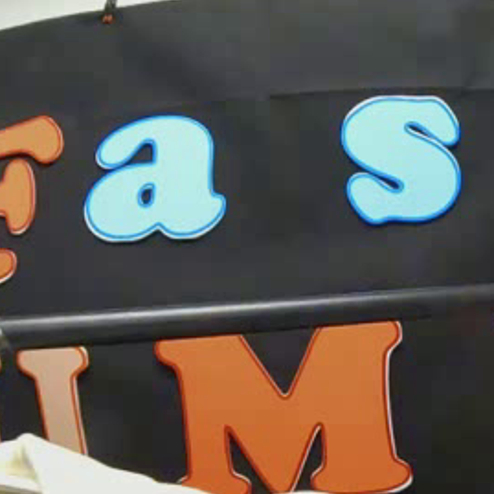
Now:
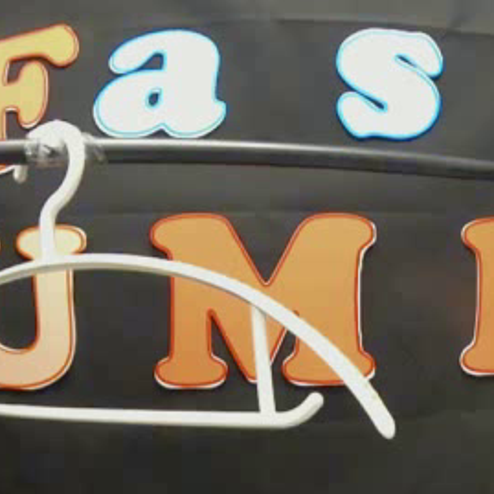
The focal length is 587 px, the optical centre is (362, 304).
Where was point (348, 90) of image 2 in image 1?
[357, 171]
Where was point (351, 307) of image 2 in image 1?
[381, 413]
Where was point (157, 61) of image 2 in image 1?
[146, 153]
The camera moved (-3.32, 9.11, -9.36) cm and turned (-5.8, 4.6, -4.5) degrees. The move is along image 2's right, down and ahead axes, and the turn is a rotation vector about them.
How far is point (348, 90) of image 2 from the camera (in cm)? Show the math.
In image 1: (357, 171)
Lens distortion: too large to triangulate
Estimated depth ≈ 99.9 cm
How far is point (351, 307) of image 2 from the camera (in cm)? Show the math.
In image 1: (381, 413)
Lens distortion: too large to triangulate
Estimated depth ≈ 99.6 cm
